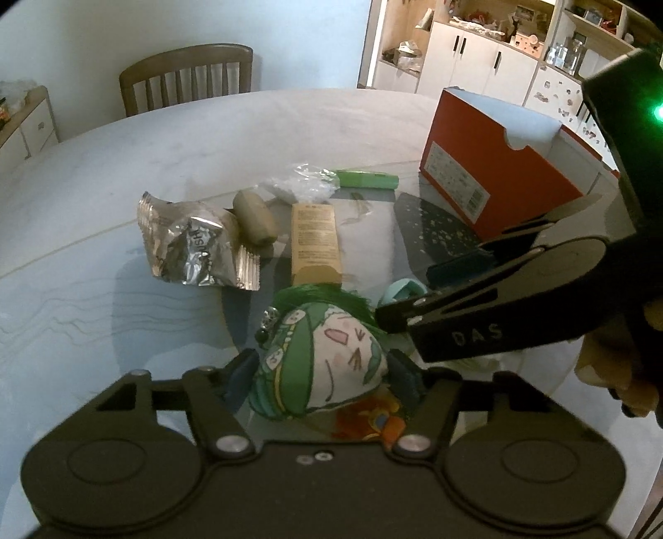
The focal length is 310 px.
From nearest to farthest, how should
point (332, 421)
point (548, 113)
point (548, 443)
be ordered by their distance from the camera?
point (548, 443)
point (332, 421)
point (548, 113)

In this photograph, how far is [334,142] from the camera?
0.34 m

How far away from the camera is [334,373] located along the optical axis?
122mm

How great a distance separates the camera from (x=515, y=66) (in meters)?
1.32

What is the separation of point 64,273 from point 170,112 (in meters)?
0.32

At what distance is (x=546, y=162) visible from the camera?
172mm

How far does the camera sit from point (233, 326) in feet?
0.59

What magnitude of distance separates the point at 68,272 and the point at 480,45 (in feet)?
7.94

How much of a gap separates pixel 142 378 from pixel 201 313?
10.2 centimetres

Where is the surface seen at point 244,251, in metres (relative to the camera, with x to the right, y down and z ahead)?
(-0.053, -0.020, 0.195)

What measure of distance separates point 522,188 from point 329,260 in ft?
0.55

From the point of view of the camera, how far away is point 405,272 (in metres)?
0.22

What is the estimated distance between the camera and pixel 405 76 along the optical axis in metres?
2.18

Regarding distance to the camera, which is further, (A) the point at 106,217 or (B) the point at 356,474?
(A) the point at 106,217

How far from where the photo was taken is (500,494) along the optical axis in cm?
4.0

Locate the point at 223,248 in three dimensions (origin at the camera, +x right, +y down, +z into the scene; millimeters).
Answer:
(-58, -19, 167)

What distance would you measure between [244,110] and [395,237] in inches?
11.97

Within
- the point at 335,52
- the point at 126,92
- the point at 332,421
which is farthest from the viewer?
the point at 335,52

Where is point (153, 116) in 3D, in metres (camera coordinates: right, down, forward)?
(-0.259, -0.249, 0.362)

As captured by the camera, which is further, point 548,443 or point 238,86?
point 238,86

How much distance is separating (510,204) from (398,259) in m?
0.11

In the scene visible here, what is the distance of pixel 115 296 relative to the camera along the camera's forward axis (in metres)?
0.18

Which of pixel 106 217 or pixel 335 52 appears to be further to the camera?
pixel 335 52
